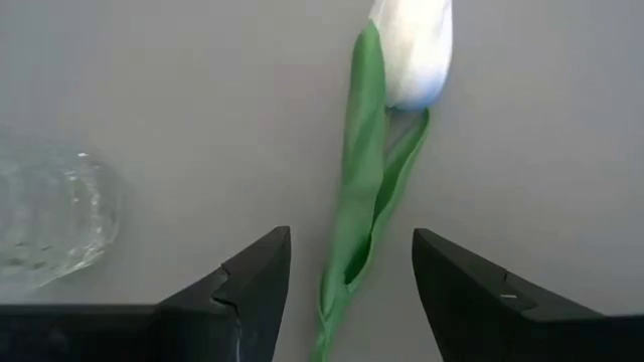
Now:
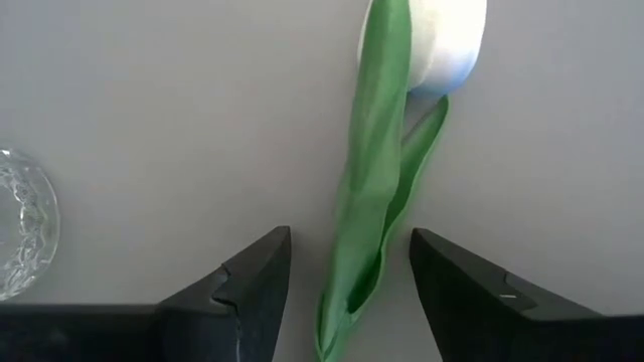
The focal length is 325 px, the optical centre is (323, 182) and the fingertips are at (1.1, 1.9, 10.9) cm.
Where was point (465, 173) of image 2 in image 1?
[445, 174]
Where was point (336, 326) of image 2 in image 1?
[335, 294]
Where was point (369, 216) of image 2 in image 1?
[359, 206]
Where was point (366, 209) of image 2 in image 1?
[356, 200]
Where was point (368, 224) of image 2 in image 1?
[359, 213]
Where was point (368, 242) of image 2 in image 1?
[360, 226]
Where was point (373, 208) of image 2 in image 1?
[362, 199]
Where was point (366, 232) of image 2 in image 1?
[361, 220]
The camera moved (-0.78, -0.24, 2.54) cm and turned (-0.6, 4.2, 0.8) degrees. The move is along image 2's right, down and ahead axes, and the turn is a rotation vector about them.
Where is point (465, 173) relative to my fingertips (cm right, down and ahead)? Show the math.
In image 1: (445, 174)
Lens distortion: small
With the camera's turn undone = (445, 174) rotated by (0.6, -4.2, -0.8) degrees = (418, 169)
Parallax in x = 418 − 465 = -47 px
Pixels from centre = 418 − 323 = 95 px
Depth = (focal length × move right − pixels from centre × move ahead) ÷ parallax = (325 × (-0.78) − 95 × 2.54) ÷ (-47) = (-253.5 − 241.3) ÷ (-47) = -494.8 ÷ (-47) = 10.5 cm
Right of the camera = (x − centre x) × depth ÷ focal length = (465 − 323) × 10.5 ÷ 325 = 4.6 cm
Down from the camera = (y − centre y) × depth ÷ focal length = (173 − 182) × 10.5 ÷ 325 = -0.3 cm
From the fingertips = (right, down, depth) − fingertips = (4.6, -0.3, 10.5) − (1.1, 1.9, 10.9) = (3.5, -2.2, -0.4) cm
If I closed now, would that point be between the fingertips? no
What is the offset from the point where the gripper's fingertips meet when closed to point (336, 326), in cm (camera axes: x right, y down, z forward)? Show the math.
In image 1: (335, 294)
Lens distortion: small
With the camera's turn undone = (335, 294) rotated by (0.6, -4.2, -0.8) degrees = (313, 290)
Parallax in y = 290 − 326 = -36 px
Pixels from centre = 290 − 182 = 108 px
Depth = (focal length × move down − pixels from centre × move ahead) ÷ parallax = (325 × (-0.24) − 108 × 2.54) ÷ (-36) = (-78 − 274.32) ÷ (-36) = -352.32 ÷ (-36) = 9.8 cm
Right of the camera = (x − centre x) × depth ÷ focal length = (336 − 323) × 9.8 ÷ 325 = 0.4 cm
Down from the camera = (y − centre y) × depth ÷ focal length = (326 − 182) × 9.8 ÷ 325 = 4.3 cm
From the fingertips = (right, down, depth) − fingertips = (0.4, 4.3, 9.8) − (1.1, 1.9, 10.9) = (-0.7, 2.4, -1.1) cm
If I closed now, would that point be between the fingertips? no
